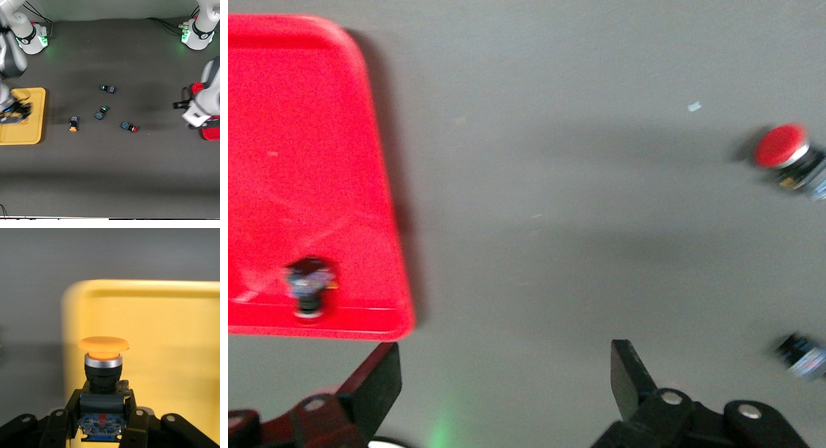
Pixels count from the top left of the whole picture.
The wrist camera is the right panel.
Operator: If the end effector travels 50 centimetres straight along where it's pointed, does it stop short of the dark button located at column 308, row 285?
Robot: No.
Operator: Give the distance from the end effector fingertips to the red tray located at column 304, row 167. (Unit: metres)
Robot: ~0.314 metres.
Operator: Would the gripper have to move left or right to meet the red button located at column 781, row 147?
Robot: Right.
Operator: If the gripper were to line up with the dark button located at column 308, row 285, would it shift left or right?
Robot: Left.
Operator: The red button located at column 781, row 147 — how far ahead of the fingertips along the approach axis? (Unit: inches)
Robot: ~5.7 inches.
